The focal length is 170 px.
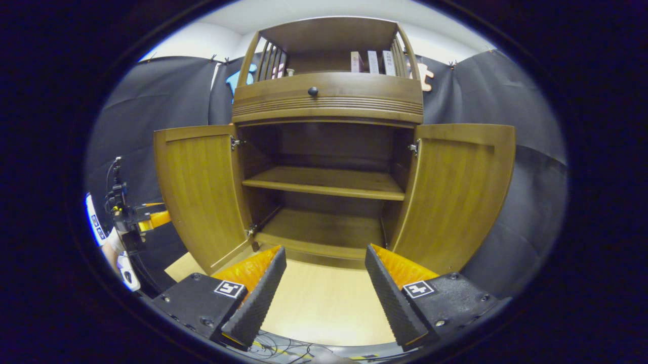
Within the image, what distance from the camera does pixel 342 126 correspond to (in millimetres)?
698

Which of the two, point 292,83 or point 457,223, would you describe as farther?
point 292,83

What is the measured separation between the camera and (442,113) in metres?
0.735

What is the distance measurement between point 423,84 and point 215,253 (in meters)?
1.442

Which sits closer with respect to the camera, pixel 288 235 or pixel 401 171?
pixel 401 171

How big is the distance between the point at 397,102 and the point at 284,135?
57.6 cm

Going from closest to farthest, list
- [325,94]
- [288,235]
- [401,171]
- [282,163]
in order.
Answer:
[325,94], [401,171], [288,235], [282,163]

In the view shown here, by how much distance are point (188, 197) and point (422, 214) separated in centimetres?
58.1

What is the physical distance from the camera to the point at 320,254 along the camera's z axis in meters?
0.552

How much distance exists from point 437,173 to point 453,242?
0.159m

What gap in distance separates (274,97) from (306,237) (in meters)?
0.600

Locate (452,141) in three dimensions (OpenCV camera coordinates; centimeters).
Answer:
(22.5, -8.9, 20.6)

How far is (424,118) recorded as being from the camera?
773 millimetres

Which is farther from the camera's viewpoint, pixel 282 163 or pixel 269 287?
pixel 282 163

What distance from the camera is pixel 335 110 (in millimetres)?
363

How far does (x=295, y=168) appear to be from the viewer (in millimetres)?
718

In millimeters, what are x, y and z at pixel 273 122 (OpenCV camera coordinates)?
(-146, -205, 407)

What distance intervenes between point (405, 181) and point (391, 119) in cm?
20.4

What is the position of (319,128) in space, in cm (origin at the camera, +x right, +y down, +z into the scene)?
(-2.5, -31.1, 71.9)

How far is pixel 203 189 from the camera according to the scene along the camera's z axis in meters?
0.354

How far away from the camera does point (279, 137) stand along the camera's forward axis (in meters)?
0.756

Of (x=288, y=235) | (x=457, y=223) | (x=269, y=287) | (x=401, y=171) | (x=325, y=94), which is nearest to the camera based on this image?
(x=269, y=287)

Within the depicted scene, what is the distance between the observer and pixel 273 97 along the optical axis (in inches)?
14.73
